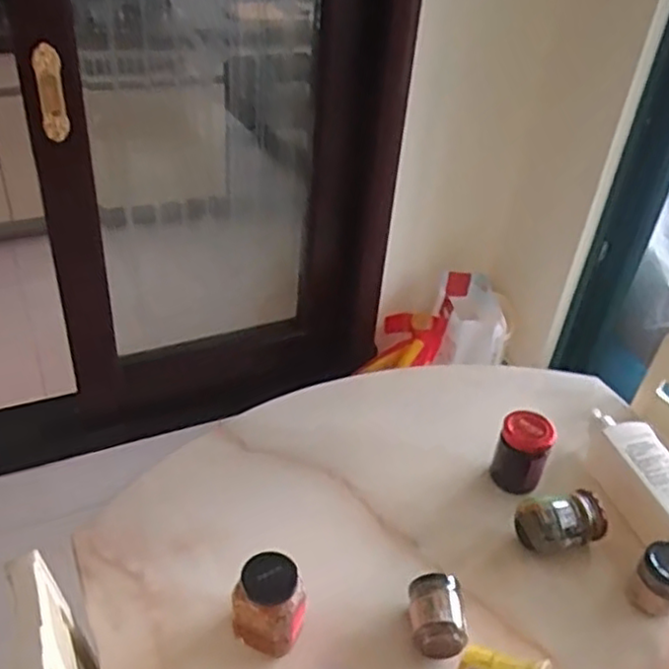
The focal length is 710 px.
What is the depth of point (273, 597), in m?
0.711
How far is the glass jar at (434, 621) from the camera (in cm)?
75.9
